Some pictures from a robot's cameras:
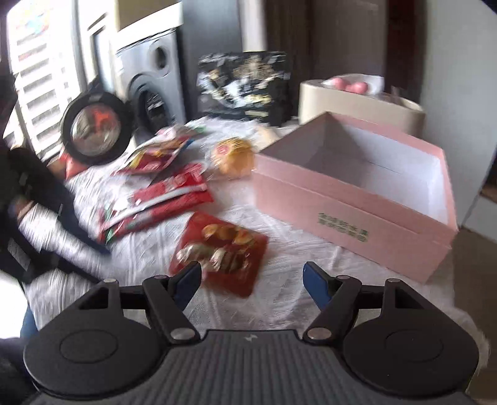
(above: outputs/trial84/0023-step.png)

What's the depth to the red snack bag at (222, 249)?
18.4 cm
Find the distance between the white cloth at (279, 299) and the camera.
15.9 cm
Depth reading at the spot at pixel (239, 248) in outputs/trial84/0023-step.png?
18.5 cm
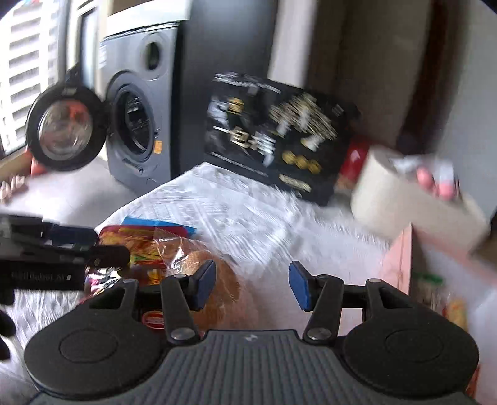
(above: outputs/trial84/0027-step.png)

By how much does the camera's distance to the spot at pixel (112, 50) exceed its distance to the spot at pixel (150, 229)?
47.8 cm
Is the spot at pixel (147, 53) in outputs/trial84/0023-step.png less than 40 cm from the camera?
no
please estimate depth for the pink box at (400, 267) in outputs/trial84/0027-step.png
18.5 cm
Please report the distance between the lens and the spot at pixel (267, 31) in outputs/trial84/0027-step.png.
44.8 cm
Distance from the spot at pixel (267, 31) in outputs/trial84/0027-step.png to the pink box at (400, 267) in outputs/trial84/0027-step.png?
57.5 cm
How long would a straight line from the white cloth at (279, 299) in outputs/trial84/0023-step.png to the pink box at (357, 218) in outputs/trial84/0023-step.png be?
9.0 cm
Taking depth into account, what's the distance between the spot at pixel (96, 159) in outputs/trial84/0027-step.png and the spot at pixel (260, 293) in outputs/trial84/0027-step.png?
164.5 cm
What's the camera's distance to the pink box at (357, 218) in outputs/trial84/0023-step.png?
17.5 cm
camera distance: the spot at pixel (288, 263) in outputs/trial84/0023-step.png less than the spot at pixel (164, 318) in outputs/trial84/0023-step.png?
no
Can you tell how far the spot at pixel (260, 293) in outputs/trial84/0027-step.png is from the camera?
20.9 cm
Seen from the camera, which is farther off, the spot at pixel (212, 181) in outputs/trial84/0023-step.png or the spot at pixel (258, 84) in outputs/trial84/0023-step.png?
the spot at pixel (258, 84) in outputs/trial84/0023-step.png
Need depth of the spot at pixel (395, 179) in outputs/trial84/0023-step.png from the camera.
28.6 cm
